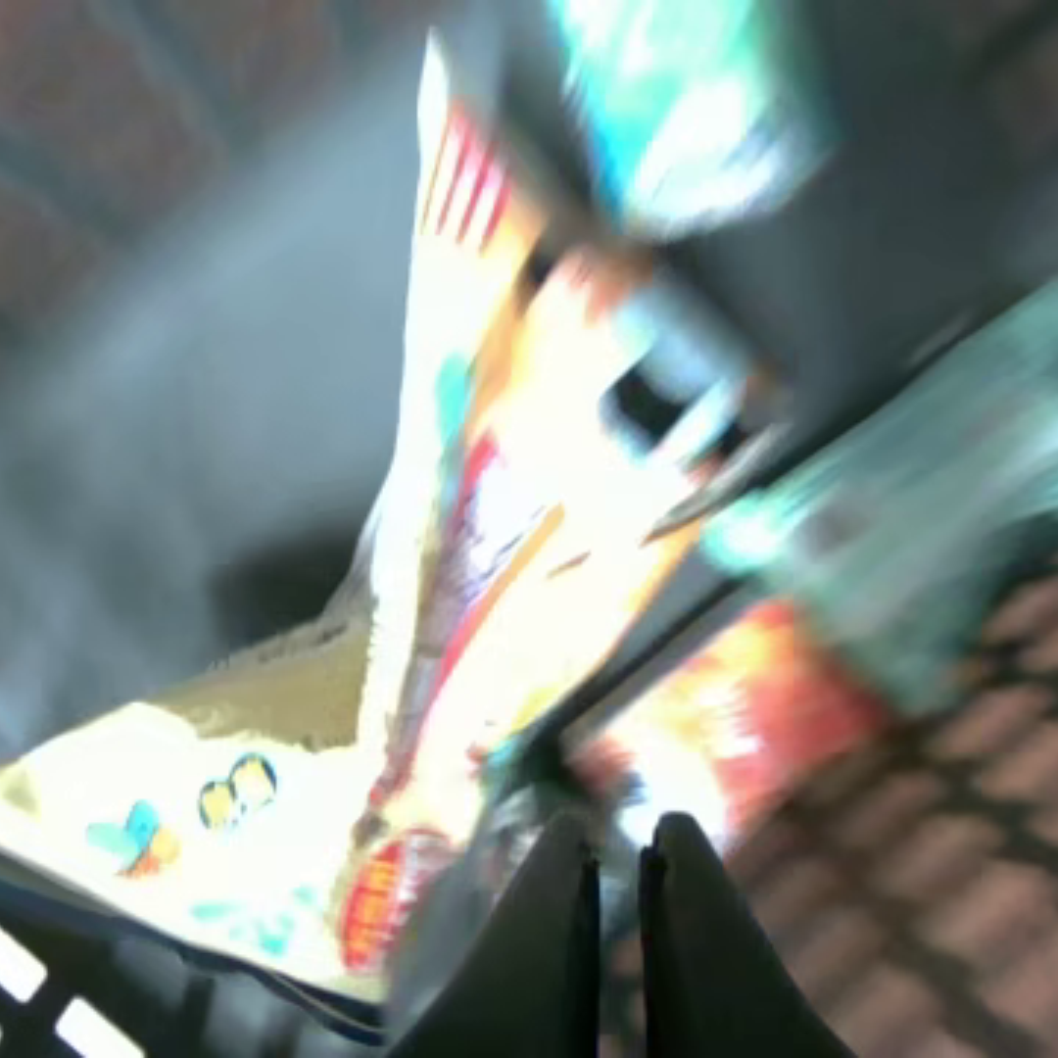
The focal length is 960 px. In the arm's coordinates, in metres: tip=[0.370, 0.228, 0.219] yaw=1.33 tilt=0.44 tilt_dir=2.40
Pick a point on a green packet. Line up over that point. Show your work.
Green packet: pixel (1021, 436)
Spot straight below the gripper: (467, 603)
Error right in the image ≈ 0.164 m
Error up in the image ≈ 0.050 m
Image right, in the arm's axes = (cos(yaw), sin(yaw)) = (cos(1.33), sin(1.33)) = (0.238, 0.971)
Image up, in the arm's axes = (-sin(yaw), cos(yaw)) = (-0.971, 0.238)
Move = error right * image right + error up * image up = 0.164 * (0.238, 0.971) + 0.050 * (-0.971, 0.238) = (-0.010, 0.171) m
New position = tip + move = (0.370, 0.228) + (-0.010, 0.171) = (0.360, 0.399) m
Distance to move = sqrt((-0.010)^2 + 0.171^2) = 0.171 m
Lined up to begin with (within 0.02 m)? 0.171 >= 0.02, so no
